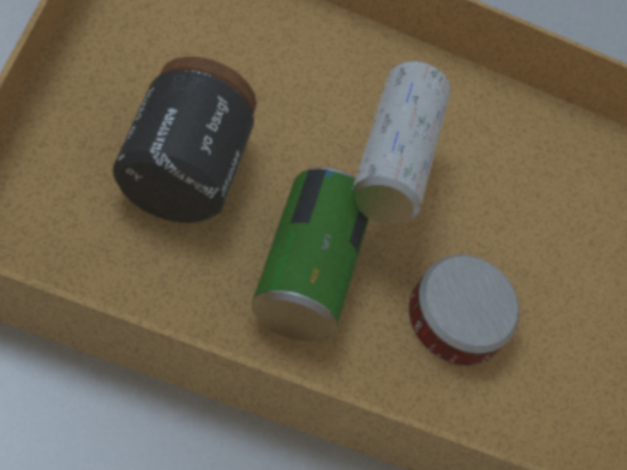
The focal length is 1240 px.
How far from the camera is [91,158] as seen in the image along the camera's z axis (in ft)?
3.199

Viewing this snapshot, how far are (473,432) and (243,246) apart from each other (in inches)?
9.05

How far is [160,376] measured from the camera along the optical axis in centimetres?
90.4

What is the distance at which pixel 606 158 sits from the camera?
3.666 feet

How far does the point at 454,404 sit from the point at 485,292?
9.1cm

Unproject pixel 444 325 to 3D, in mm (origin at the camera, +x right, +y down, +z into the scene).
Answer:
(100, 70, 950)

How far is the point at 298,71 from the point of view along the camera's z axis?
1.069m

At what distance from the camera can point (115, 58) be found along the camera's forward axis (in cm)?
102.4

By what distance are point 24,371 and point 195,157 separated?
19.2 centimetres

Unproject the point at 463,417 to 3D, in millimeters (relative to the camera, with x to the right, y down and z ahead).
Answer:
(116, 141, 958)

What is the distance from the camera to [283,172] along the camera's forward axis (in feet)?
3.335

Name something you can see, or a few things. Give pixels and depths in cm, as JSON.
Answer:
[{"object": "jar", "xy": [187, 140], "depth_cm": 90.4}, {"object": "can", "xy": [463, 309], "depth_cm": 96.1}]

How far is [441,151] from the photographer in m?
1.070

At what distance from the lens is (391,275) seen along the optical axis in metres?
0.999
